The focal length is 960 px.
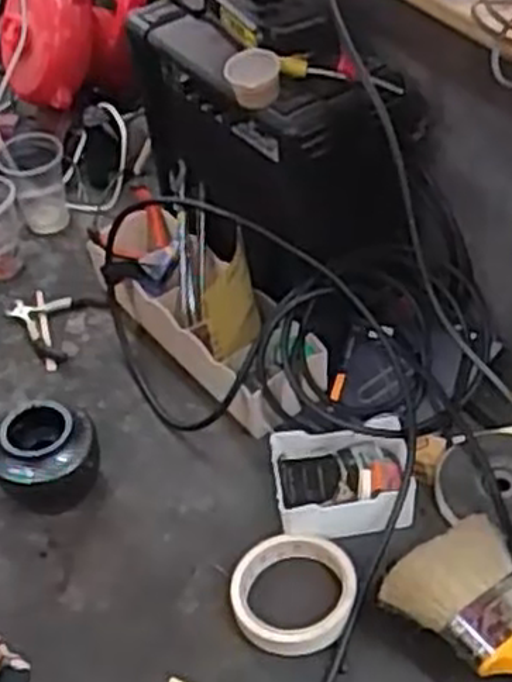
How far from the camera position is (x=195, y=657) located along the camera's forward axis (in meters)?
0.709

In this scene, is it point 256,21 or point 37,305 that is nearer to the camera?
point 256,21

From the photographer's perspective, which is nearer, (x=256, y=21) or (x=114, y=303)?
(x=256, y=21)

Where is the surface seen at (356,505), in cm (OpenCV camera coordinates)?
(7.9, 12.9, 74.7)

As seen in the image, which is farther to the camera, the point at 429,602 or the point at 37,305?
the point at 37,305

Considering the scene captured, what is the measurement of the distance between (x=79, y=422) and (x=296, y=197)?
12.10 inches

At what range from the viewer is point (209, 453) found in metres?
0.847

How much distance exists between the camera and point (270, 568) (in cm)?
75.0

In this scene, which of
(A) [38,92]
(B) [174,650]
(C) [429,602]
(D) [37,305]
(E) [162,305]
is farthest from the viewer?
(A) [38,92]

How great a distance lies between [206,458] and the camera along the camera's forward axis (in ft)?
2.773

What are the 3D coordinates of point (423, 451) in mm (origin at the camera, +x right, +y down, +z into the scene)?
(140, 92, 790)

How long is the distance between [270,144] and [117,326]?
0.919 ft

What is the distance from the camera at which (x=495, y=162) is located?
30.71 inches

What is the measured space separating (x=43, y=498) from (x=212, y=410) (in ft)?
0.527

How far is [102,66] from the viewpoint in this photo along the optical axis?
117.7 centimetres

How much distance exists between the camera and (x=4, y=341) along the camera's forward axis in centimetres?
97.3

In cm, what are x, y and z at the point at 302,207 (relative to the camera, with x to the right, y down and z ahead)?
(4.7, -13.0, 95.0)

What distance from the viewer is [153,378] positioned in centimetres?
92.5

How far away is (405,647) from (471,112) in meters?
0.417

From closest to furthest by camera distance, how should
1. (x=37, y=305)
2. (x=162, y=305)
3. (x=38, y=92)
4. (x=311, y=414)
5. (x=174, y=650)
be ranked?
(x=174, y=650) < (x=311, y=414) < (x=162, y=305) < (x=37, y=305) < (x=38, y=92)

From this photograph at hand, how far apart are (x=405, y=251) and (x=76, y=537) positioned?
375 mm

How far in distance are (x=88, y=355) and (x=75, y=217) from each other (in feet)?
0.717

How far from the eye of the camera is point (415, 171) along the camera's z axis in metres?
0.841
